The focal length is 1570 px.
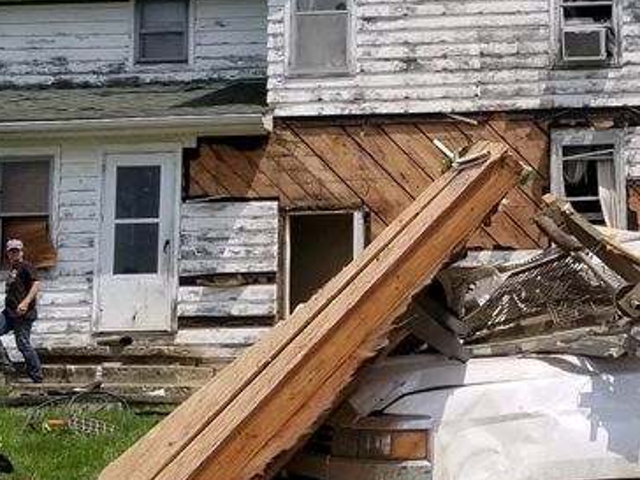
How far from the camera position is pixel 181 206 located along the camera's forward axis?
19.3 meters

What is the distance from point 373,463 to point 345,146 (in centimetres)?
1381

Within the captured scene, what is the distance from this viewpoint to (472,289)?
19.6 feet

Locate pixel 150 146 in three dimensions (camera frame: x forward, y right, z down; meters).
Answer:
(19.44, -2.05, -1.14)

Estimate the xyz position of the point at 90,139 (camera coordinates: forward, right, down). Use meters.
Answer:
(19.56, -2.78, -1.23)

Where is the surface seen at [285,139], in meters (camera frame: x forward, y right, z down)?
(19.07, -0.41, -1.21)

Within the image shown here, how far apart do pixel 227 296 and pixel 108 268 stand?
1.54 m

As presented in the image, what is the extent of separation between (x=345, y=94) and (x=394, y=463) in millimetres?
13946

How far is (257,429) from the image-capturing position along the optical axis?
16.5 ft

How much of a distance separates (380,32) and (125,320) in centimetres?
468

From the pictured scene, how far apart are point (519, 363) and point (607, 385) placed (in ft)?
1.05

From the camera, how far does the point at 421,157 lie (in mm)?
18855

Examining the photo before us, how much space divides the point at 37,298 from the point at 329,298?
45.7 feet

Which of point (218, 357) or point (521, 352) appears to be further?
point (218, 357)

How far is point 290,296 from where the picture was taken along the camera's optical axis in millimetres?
22243

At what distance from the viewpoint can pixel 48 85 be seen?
21.4m

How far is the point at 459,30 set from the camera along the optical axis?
736 inches

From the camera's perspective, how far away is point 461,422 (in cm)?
524

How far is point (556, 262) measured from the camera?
5.77 meters

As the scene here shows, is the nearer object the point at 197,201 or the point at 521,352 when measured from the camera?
the point at 521,352

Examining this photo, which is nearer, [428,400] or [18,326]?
[428,400]
